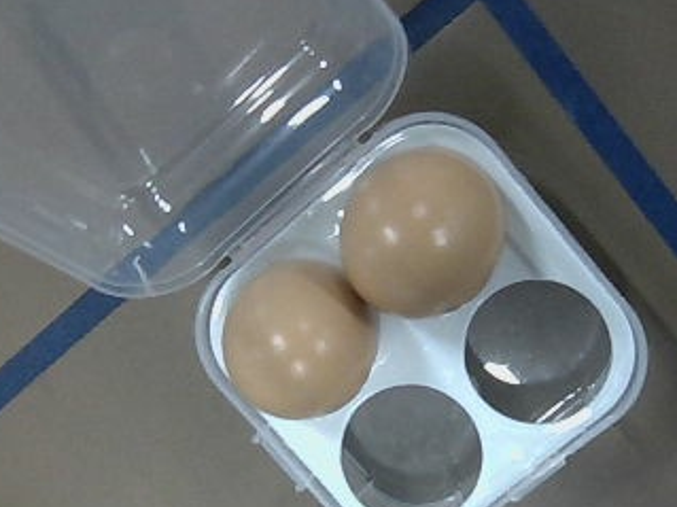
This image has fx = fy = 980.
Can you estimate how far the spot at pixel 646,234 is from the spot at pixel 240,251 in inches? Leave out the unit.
4.6

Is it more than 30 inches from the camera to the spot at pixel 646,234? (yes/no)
no

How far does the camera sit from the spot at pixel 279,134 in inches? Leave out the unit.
11.7

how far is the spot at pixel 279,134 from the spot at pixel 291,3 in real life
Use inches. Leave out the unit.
1.5

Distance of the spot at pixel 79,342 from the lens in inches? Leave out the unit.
12.3

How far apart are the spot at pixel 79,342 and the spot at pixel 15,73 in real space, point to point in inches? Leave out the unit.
3.2

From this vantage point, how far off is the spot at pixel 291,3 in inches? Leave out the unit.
11.6

